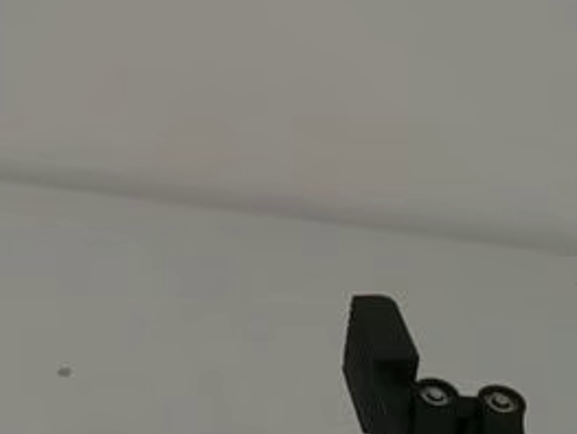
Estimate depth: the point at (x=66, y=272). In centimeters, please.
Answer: approximately 39.4 cm
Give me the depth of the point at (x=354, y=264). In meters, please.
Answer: approximately 0.433 m
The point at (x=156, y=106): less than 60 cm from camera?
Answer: yes
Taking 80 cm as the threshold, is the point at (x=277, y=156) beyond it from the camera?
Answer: no
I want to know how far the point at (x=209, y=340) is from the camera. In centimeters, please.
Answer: approximately 36.8 cm
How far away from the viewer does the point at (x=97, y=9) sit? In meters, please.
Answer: approximately 0.406 m
